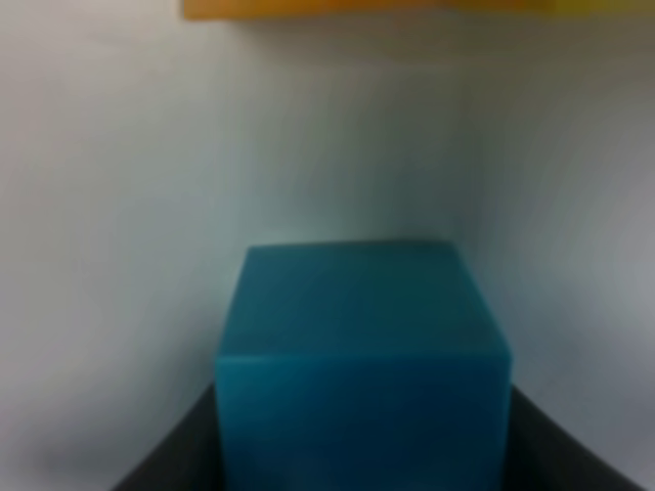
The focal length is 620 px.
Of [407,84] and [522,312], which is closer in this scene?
[407,84]

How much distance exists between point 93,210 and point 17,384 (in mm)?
39

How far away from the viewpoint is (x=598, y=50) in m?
0.11

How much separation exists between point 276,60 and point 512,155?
4.6 centimetres

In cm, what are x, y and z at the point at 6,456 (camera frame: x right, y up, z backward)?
(-6.5, -4.2, -12.6)

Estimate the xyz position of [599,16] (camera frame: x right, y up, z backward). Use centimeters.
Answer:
(4.7, 4.0, -11.1)

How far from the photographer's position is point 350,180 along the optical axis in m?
0.11

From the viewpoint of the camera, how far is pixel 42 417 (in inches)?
4.97

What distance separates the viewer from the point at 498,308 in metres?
0.13

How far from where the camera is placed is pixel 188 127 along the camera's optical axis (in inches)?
4.19

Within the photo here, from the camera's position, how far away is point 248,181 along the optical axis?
11.1cm

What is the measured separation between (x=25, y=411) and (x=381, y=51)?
0.314ft

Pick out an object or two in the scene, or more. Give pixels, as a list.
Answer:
- orange cube [337,7]
- loose blue cube [363,348]

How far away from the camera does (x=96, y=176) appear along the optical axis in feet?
0.35

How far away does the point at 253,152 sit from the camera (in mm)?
109

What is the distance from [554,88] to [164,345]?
0.09 m

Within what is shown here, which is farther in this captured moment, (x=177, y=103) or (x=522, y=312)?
(x=522, y=312)
